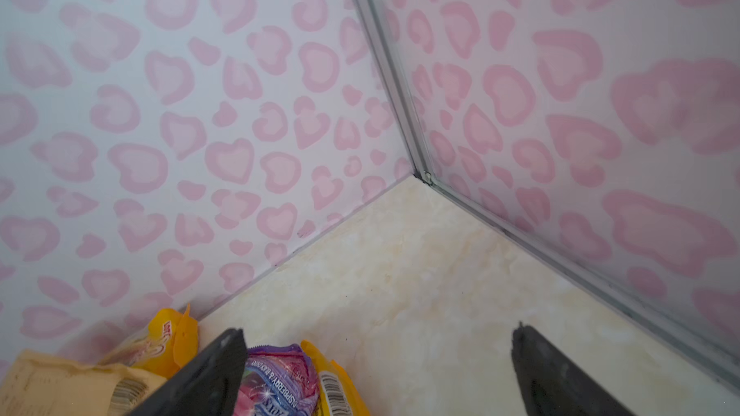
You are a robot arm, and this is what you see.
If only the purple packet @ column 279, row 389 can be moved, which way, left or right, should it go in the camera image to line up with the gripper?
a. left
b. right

b

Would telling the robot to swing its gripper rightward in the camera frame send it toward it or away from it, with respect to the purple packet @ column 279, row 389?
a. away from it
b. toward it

a

